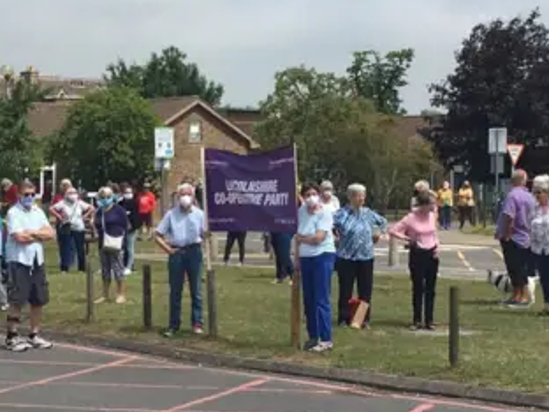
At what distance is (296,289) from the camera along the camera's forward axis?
13.8 metres

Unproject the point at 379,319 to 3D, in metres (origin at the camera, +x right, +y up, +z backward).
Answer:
(1.34, -1.45, -16.39)

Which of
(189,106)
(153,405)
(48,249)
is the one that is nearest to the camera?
(153,405)

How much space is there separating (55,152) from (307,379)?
4606cm

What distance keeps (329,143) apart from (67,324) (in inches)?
1575

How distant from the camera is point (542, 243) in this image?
15898mm

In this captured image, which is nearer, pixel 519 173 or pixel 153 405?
pixel 153 405

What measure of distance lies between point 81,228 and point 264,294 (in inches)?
197

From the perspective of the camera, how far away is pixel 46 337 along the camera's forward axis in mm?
15737

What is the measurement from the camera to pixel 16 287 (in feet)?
46.3

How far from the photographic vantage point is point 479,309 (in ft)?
56.5

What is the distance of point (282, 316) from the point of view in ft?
54.7

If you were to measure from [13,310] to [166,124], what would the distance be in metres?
49.3

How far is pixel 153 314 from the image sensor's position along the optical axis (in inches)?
665

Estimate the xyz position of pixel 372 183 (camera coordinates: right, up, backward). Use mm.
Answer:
(4129, 928, -54407)

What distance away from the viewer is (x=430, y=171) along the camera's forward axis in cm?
5777

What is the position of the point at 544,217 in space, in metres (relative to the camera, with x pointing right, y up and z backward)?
(3.32, -0.14, -15.84)

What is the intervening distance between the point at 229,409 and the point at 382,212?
4305cm

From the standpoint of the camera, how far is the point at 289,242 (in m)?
21.7

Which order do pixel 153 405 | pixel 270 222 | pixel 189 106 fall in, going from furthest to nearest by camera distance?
pixel 189 106 → pixel 270 222 → pixel 153 405

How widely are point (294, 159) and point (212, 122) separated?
55.2 meters

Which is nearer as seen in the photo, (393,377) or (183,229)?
(393,377)
